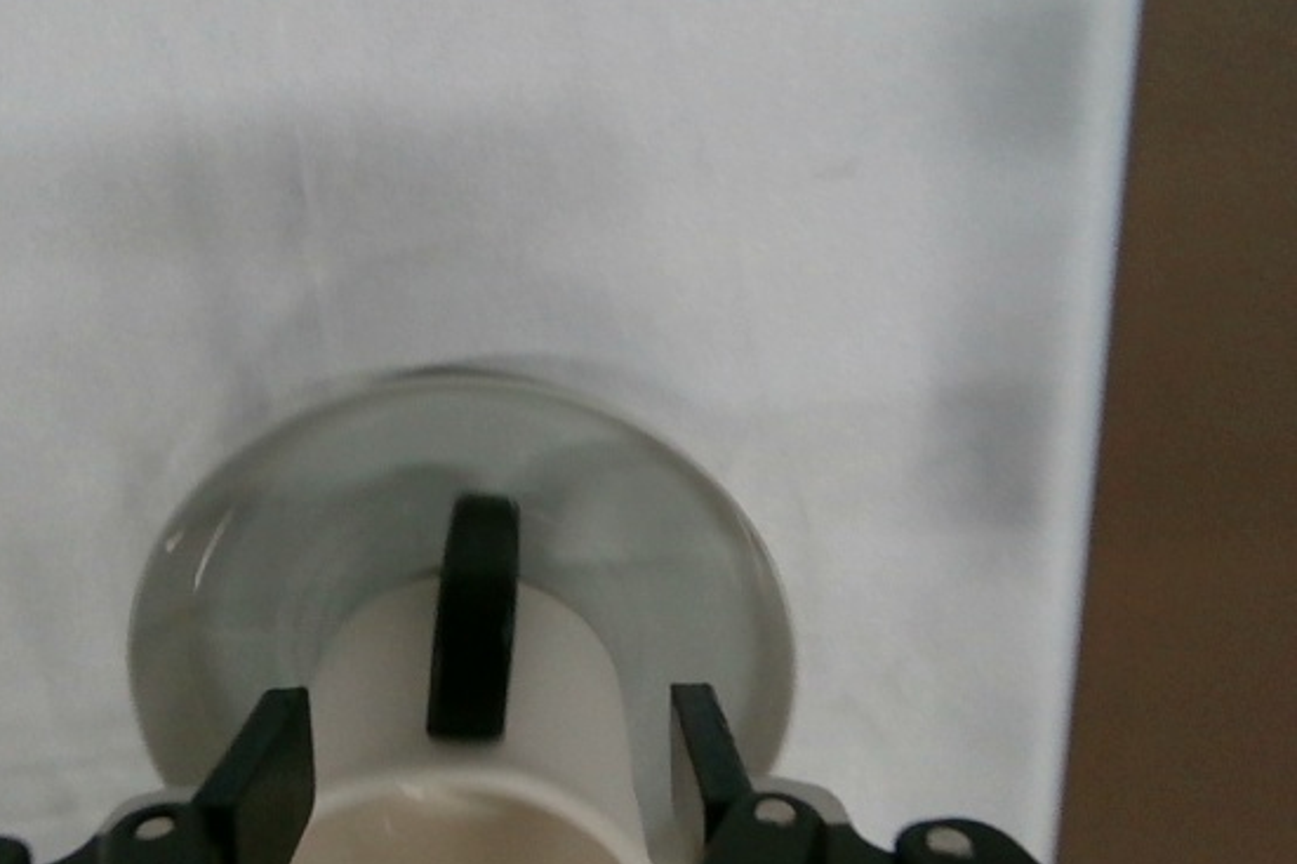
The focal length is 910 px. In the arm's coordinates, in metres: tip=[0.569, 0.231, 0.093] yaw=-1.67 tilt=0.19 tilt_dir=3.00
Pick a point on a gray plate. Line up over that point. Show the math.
Gray plate: at (262, 554)
Where the gripper would land: (494, 667)
Offset right in the picture ≈ -0.066 m
Offset up in the picture ≈ -0.010 m (measured in the arm's xy plane; from this camera angle, the point appears above the landing spot)
Picture right, in the arm's axes = (cos(yaw), sin(yaw)) = (cos(-1.67), sin(-1.67)) = (-0.099, -0.995)
Picture up, in the arm's axes = (-sin(yaw), cos(yaw)) = (0.995, -0.099)
Move = offset right × picture right + offset up × picture up = -0.066 × (-0.099, -0.995) + (-0.010) × (0.995, -0.099) = (-0.003, 0.067) m
Goal = tip + move = (0.569, 0.231) + (-0.003, 0.067) = (0.566, 0.298) m
Distance to move = √((-0.003)² + 0.067²) = 0.067 m
Lined up already (within 0.02 m)? 0.067 ≥ 0.02, so no
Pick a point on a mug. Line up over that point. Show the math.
Mug: at (544, 763)
Where the gripper would land: (494, 667)
Offset right in the picture ≈ 0.010 m
Offset up in the picture ≈ -0.025 m
Picture right, in the arm's axes = (cos(yaw), sin(yaw)) = (cos(-1.67), sin(-1.67)) = (-0.099, -0.995)
Picture up, in the arm's axes = (-sin(yaw), cos(yaw)) = (0.995, -0.099)
Move = offset right × picture right + offset up × picture up = 0.010 × (-0.099, -0.995) + (-0.025) × (0.995, -0.099) = (-0.026, -0.007) m
Goal = tip + move = (0.569, 0.231) + (-0.026, -0.007) = (0.543, 0.224) m
Distance to move = √((-0.026)² + (-0.007)²) = 0.027 m
Lined up already (within 0.02 m)? 0.027 ≥ 0.02, so no
